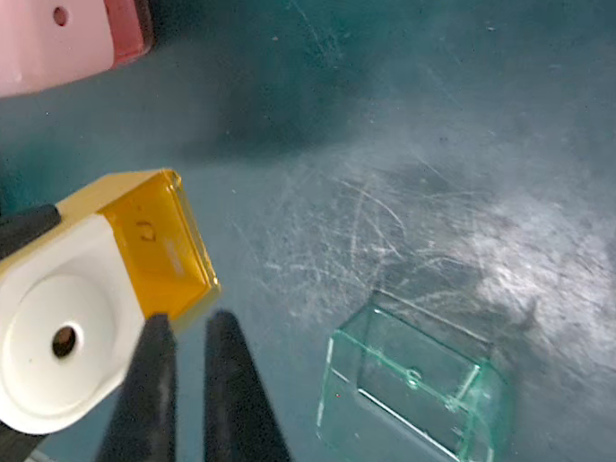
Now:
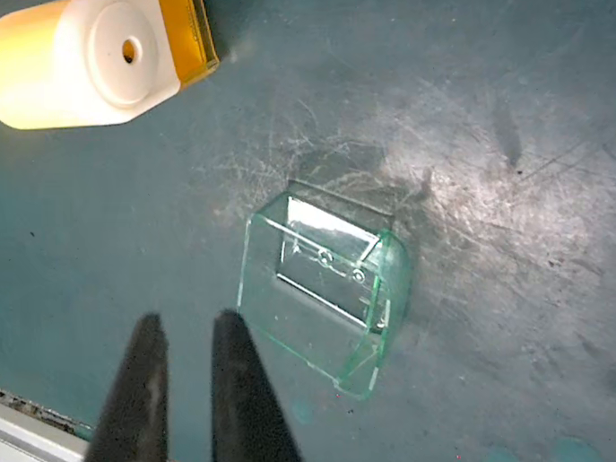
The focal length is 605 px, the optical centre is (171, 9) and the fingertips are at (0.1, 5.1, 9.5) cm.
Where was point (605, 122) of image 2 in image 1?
out of view
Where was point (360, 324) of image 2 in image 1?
[453, 458]
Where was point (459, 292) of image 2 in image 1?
[569, 437]
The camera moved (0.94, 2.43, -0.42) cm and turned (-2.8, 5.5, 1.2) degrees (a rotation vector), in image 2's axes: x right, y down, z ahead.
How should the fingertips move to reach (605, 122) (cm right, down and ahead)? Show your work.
Same point in image 1: out of view, so can't triangulate
Estimated depth ≈ 19.7 cm
Right of the camera ≈ 14.1 cm
Down from the camera ≈ 3.5 cm
From the fingertips = (right, down, depth) - fingertips = (14.1, 3.5, 19.7) - (0.1, 5.1, 9.5) = (14.0, -1.6, 10.2) cm
If I closed now, would that point be between the fingertips? no
